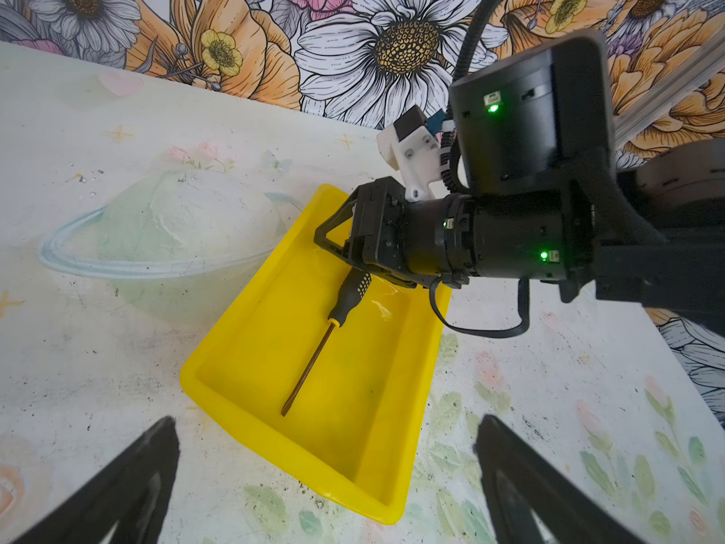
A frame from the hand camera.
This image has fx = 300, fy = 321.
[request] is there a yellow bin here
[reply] yes
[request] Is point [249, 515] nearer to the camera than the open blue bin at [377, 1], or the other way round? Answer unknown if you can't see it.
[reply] unknown
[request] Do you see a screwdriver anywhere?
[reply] yes
